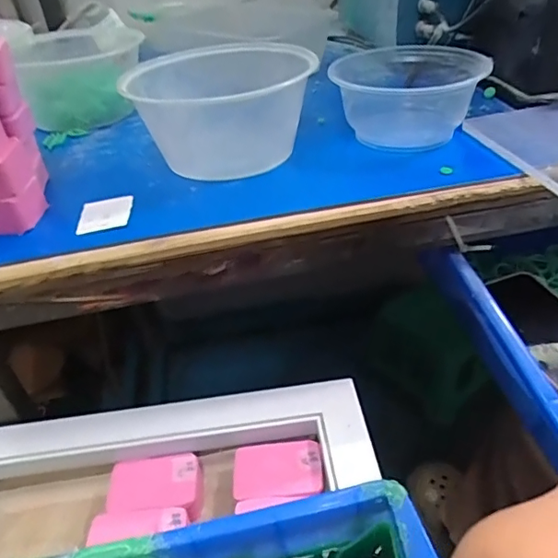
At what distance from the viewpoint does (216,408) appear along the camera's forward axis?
44.0 centimetres

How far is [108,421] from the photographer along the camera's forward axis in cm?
43.5

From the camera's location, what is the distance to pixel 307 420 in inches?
16.73

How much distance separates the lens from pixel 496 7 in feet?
1.588

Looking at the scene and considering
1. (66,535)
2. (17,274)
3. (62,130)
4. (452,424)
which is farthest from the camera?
(452,424)

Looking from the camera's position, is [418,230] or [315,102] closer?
[418,230]

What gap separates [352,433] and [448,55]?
355mm

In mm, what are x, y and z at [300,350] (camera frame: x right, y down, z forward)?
(61, 200, 1437)

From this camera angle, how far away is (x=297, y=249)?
15.57 inches

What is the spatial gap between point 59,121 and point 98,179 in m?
0.138

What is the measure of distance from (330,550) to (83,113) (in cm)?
48.7

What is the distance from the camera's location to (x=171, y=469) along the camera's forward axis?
16.45 inches

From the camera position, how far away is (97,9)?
0.813m

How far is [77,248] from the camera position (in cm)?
37.5

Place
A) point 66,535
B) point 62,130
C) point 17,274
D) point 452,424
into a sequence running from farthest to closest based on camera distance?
point 452,424
point 62,130
point 66,535
point 17,274

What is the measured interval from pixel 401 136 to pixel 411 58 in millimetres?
93

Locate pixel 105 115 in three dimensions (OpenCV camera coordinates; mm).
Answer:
(-187, -176, 553)

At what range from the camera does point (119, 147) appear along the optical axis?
20.10 inches

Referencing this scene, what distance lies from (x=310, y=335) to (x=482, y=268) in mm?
924

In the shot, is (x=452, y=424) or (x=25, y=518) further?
(x=452, y=424)

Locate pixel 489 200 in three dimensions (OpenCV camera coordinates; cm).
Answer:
(16.5, -6.2, 40.2)

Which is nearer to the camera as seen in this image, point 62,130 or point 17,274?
point 17,274

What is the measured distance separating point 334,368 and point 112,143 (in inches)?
41.48
